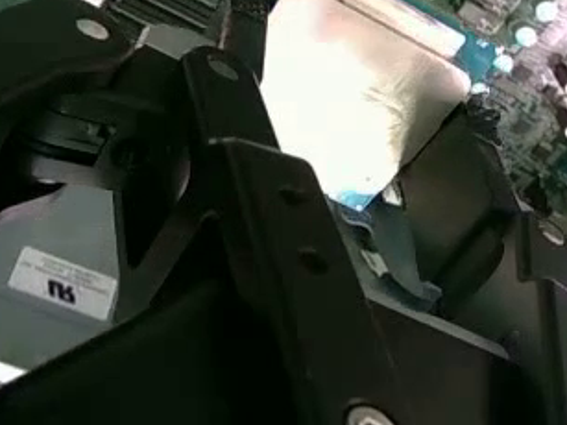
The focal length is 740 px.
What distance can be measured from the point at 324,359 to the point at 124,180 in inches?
2.07

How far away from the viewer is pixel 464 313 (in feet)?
0.383

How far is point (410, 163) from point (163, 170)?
69 millimetres

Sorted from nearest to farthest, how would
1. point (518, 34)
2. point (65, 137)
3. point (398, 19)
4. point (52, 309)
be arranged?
point (65, 137)
point (398, 19)
point (52, 309)
point (518, 34)

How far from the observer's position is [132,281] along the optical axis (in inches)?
4.05

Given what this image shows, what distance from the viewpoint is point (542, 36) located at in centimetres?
28.1

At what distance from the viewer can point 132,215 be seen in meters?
0.109

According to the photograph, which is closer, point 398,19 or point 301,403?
point 301,403

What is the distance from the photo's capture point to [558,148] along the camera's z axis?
316mm

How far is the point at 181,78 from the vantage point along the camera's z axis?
0.105m

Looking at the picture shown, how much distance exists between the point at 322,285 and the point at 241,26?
64 millimetres

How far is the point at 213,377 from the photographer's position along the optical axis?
7.1 cm

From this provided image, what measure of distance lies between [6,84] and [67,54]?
12mm

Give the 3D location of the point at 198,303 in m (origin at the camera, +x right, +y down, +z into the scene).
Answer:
(-0.009, 0.009, 0.077)

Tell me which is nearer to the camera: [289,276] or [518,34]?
[289,276]

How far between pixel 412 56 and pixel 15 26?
75 mm

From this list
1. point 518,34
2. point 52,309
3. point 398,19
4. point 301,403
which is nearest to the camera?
point 301,403

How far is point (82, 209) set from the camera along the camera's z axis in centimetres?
24.5

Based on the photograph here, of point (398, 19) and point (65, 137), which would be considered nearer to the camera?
point (65, 137)

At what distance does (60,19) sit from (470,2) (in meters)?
0.202

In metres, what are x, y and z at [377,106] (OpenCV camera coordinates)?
(0.019, -0.022, 0.148)

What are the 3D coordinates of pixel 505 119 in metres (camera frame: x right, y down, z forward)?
(0.094, -0.040, 0.308)

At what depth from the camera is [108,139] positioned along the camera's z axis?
0.104 m
